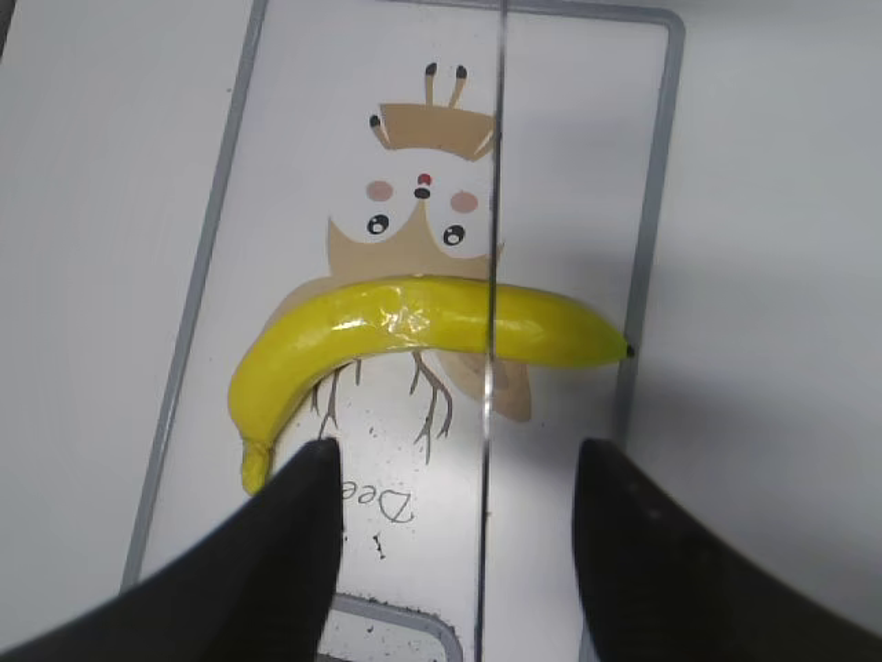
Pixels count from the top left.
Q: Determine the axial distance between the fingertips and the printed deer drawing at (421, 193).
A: Approx. 22.1 centimeters
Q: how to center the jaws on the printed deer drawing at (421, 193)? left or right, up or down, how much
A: Left: 1.5 centimeters, up: 1.2 centimeters
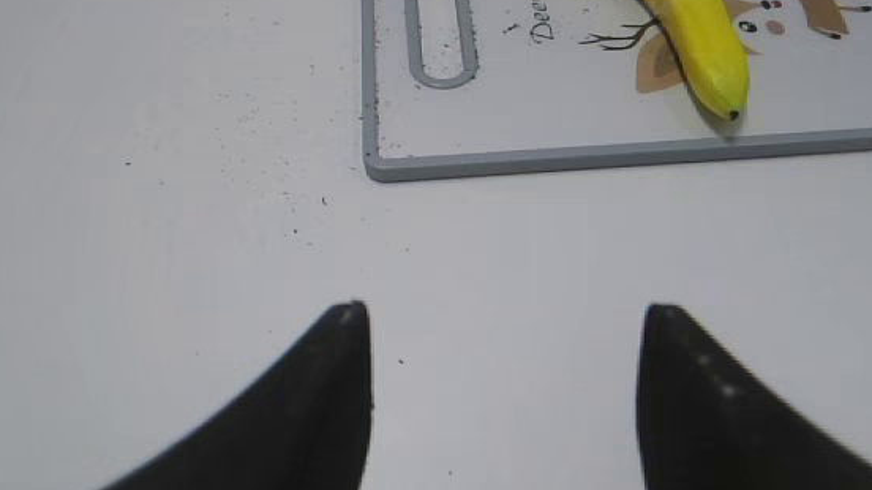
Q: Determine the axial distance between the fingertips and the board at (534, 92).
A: Approx. 32.9 centimeters
